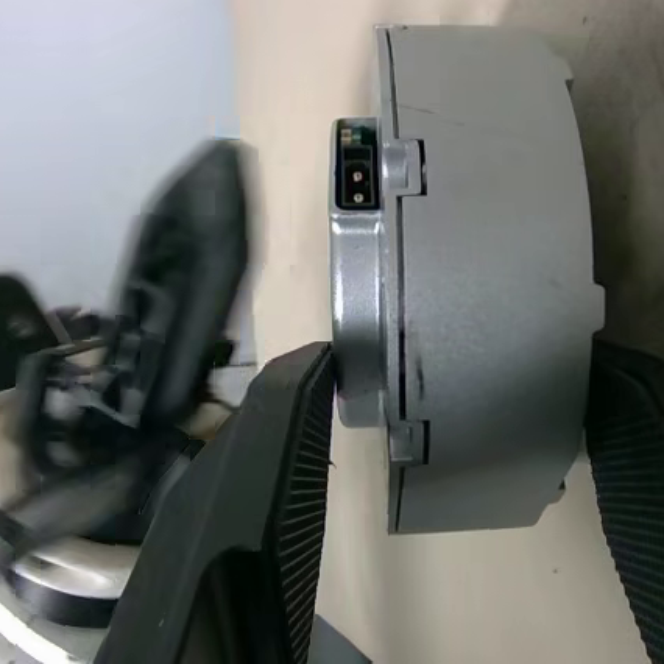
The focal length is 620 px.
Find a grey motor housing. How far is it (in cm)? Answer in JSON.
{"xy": [468, 301], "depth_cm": 8.0}
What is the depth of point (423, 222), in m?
0.08
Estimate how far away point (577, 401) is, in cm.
8.3
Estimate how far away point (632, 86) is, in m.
0.11
